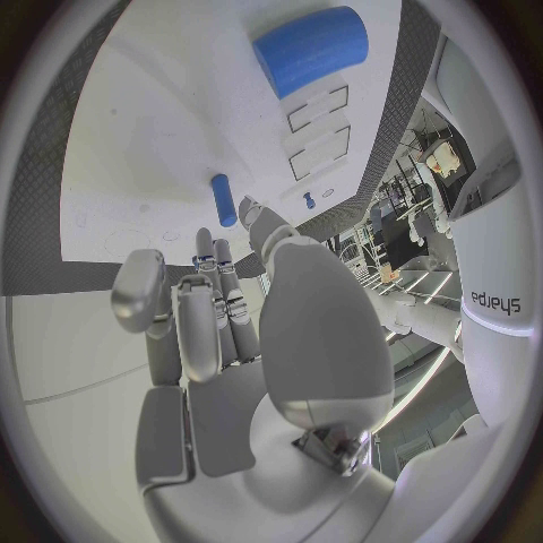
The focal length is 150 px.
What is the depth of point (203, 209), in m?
0.176
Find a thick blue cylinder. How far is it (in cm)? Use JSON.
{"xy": [221, 187], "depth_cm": 13.1}
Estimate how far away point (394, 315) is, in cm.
36.8
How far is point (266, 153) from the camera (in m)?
0.137
